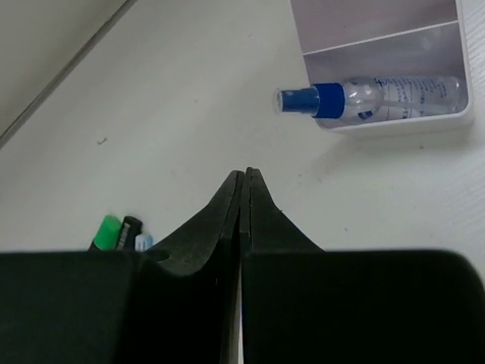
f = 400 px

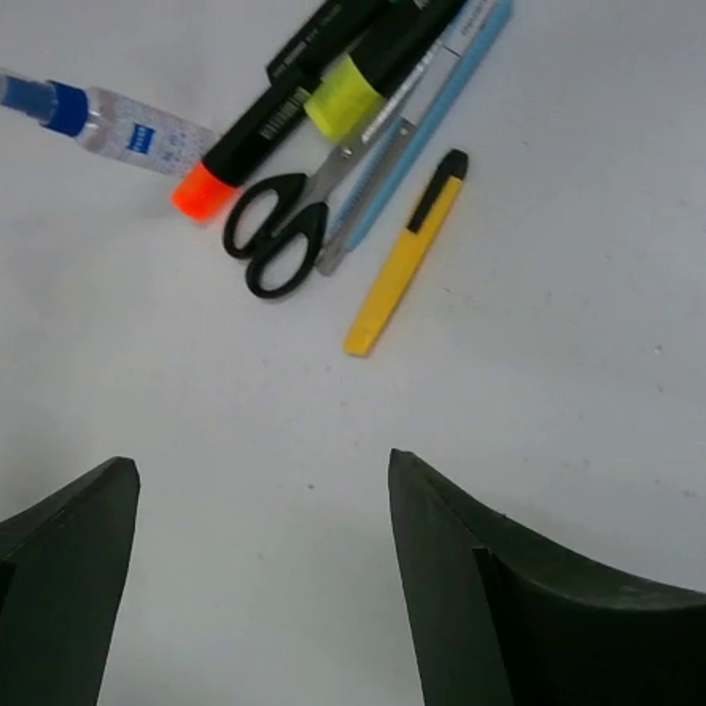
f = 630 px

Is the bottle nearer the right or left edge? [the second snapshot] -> left
